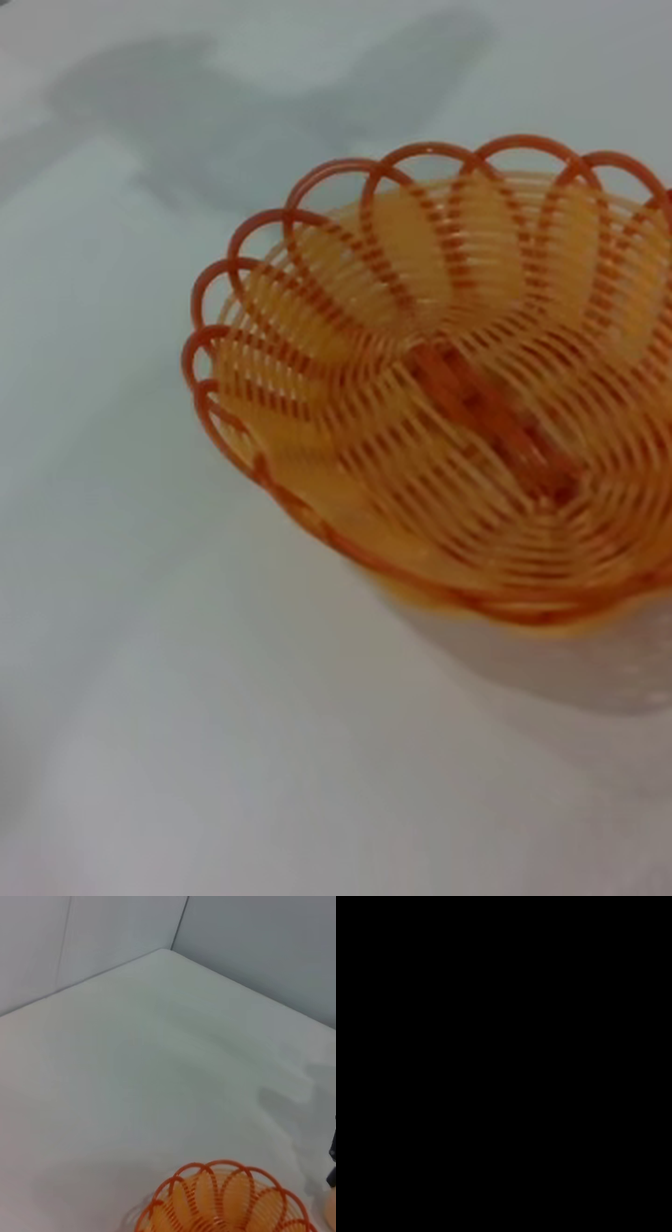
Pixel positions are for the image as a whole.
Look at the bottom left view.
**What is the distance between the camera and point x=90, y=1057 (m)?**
0.502 m

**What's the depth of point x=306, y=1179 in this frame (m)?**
0.458 m

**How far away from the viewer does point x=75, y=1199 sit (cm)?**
34.7 cm

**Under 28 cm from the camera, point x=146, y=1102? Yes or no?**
No

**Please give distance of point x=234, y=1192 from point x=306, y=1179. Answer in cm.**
13.1 cm

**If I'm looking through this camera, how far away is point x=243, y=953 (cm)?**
84.4 cm

